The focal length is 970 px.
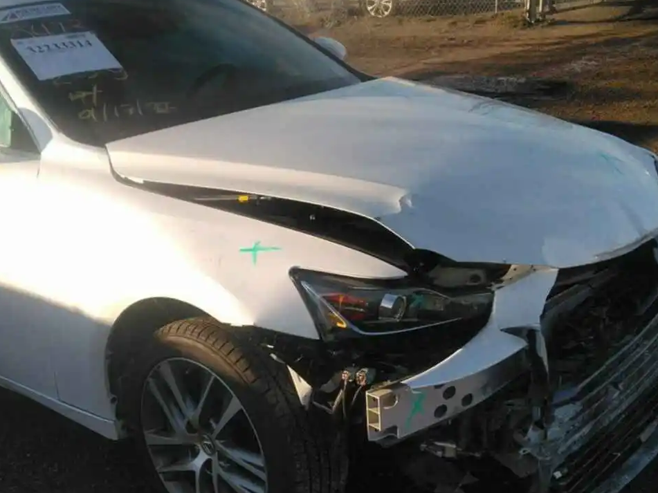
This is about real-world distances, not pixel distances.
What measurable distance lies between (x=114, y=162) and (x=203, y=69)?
32.4 inches

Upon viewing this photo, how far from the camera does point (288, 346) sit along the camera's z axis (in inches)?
105

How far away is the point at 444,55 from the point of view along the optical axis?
477 inches

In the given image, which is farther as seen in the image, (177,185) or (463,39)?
(463,39)

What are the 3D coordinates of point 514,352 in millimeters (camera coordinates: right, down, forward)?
(478, 279, 2582)

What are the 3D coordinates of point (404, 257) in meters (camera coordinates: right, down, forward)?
(0.21, 0.03, 2.73)

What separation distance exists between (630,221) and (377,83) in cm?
144

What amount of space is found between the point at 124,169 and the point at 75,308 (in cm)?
48

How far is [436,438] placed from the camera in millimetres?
2653

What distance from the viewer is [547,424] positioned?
2.66 metres

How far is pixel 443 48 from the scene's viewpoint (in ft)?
41.7

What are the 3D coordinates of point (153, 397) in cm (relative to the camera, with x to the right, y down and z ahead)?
(-55, 48, 301)

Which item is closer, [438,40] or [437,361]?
[437,361]

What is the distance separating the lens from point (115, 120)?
336 cm

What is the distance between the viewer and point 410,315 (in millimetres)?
2621

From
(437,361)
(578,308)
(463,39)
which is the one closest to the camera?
(437,361)

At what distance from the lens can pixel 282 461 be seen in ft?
8.79

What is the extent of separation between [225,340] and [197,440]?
0.42 meters

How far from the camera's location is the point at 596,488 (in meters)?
2.86

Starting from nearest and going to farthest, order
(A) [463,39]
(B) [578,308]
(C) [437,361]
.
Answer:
(C) [437,361] → (B) [578,308] → (A) [463,39]

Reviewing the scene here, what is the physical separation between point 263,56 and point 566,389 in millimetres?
1954

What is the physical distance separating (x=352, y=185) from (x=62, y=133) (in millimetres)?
1058
